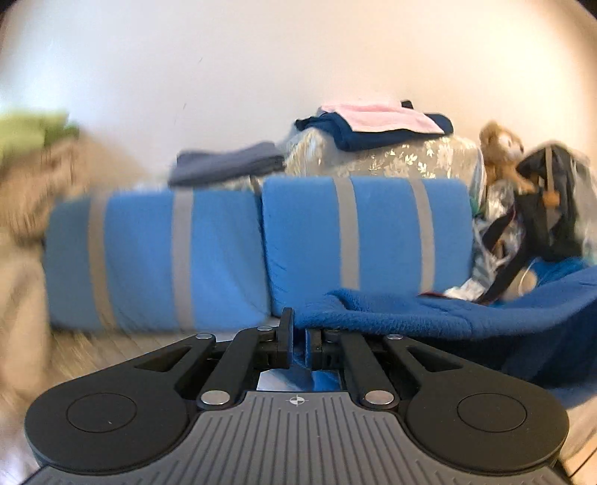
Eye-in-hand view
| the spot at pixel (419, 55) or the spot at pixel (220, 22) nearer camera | The spot at pixel (220, 22). |
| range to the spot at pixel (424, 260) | 710 millimeters. |
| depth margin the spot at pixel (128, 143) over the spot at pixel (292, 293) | 153 millimeters. |
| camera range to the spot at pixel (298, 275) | 686 millimeters. |
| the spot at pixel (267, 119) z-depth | 895 millimeters. |
